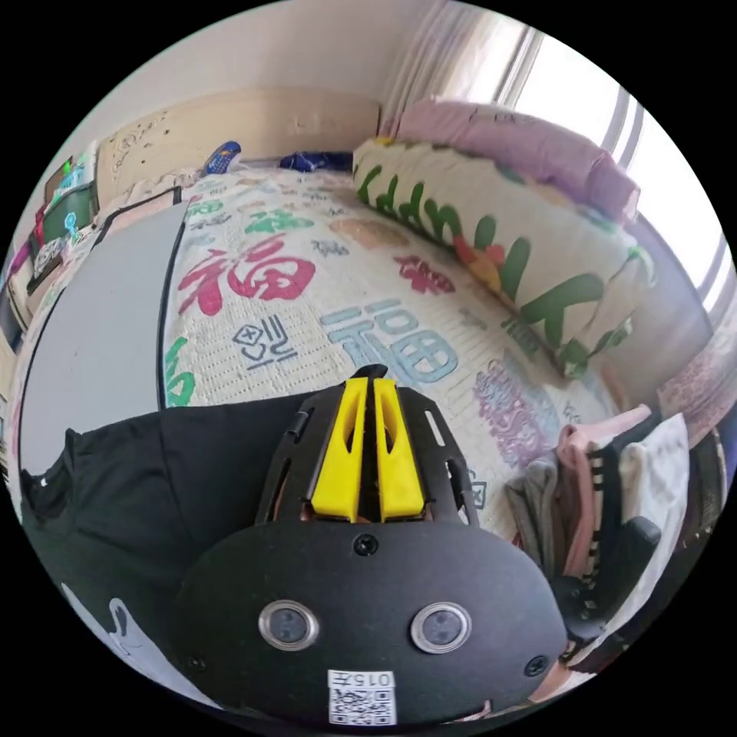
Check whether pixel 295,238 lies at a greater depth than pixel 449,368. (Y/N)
Y
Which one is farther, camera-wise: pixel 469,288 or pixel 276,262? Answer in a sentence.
Pixel 469,288 is farther.
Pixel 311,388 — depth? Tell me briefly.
25.8 cm.
